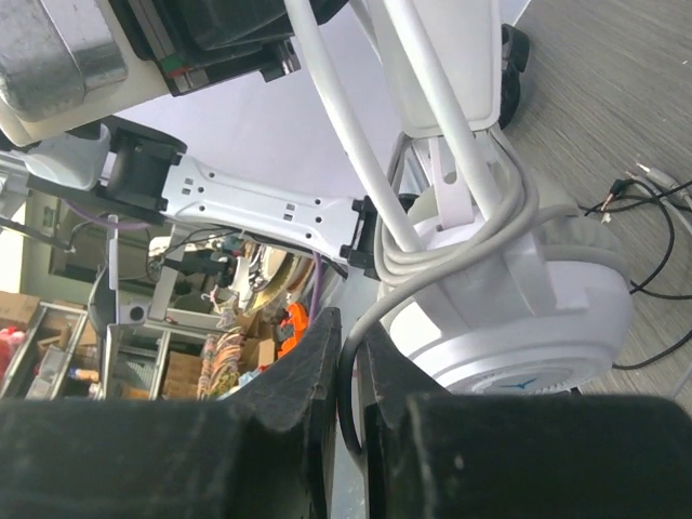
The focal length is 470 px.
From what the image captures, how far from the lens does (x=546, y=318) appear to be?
0.521 feet

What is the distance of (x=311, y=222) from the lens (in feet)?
1.48

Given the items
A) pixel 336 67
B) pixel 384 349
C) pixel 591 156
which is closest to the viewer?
pixel 384 349

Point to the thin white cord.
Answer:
[393,300]

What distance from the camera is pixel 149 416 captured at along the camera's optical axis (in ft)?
0.11

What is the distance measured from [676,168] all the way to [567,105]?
0.15 m

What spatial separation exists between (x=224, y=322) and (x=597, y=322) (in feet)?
12.38

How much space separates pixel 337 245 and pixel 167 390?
11.944 ft

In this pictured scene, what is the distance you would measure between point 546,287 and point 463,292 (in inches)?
1.09

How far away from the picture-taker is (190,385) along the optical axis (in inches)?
147.36

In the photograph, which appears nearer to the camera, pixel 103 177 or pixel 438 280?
pixel 438 280

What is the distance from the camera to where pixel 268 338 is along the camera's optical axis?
11.416 feet

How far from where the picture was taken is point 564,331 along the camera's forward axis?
15.9 cm

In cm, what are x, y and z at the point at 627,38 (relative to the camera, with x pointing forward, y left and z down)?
(41.0, -25.2, -19.7)

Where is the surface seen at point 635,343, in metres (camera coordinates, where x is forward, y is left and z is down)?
(0.328, -0.208, 0.060)

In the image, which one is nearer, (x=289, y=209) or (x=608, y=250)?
(x=608, y=250)

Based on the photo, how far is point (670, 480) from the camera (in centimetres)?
3.0

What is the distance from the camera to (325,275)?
0.95m
